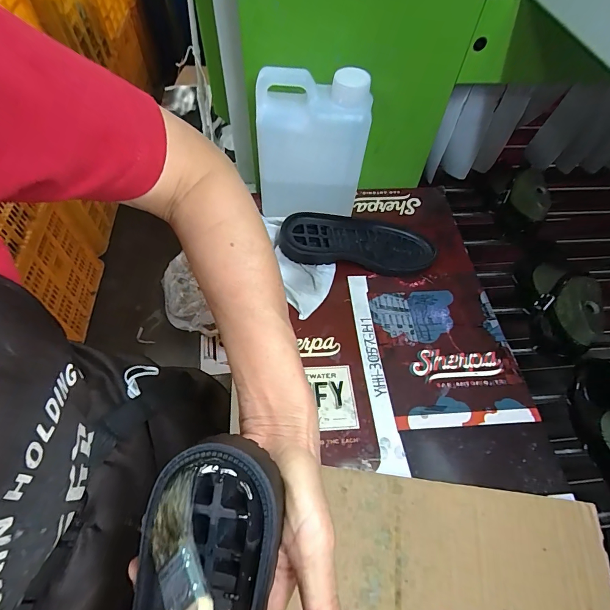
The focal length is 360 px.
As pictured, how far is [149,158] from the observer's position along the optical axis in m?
0.239

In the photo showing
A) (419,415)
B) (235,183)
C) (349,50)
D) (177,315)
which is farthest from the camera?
(177,315)

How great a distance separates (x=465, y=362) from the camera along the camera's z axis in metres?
0.426

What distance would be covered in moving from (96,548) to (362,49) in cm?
59.5

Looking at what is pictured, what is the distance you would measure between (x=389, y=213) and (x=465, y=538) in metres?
0.432

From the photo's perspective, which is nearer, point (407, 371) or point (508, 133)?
point (407, 371)

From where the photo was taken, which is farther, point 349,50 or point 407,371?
point 349,50

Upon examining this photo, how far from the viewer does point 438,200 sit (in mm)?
580

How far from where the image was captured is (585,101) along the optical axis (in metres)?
0.519

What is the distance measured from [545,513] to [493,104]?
19.87 inches

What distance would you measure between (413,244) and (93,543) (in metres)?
0.482

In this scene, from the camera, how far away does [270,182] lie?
1.551ft

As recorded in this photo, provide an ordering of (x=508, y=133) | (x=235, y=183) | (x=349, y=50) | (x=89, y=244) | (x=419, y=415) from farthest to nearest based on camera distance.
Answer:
1. (x=89, y=244)
2. (x=508, y=133)
3. (x=349, y=50)
4. (x=419, y=415)
5. (x=235, y=183)

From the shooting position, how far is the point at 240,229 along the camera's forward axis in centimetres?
26.6

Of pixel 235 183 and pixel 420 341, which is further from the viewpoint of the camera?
pixel 420 341

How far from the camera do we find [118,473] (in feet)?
0.958

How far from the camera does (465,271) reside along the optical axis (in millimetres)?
510

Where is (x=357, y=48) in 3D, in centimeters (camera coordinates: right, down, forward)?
(6.9, -33.3, 47.1)

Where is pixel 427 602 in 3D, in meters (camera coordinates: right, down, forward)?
(0.098, 0.238, 0.290)

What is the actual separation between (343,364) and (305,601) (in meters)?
0.259

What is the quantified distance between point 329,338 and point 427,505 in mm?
196

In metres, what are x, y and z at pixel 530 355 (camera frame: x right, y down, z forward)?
(0.302, 0.068, 0.485)

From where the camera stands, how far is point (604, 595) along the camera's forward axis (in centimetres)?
29.6
